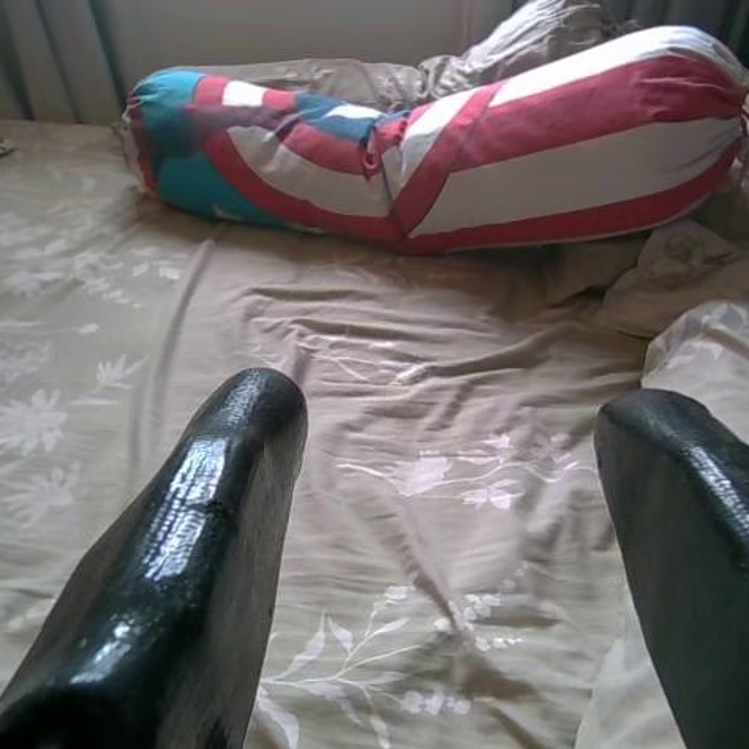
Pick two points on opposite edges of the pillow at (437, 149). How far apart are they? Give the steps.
Actual size ≈ 82.4 cm
Endpoints: (143, 176), (743, 122)
Size in the image = √((743 − 143)² + (176 − 122)²) = 602 px
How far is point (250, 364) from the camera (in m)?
0.706
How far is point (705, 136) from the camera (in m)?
0.663
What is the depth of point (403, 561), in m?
0.500
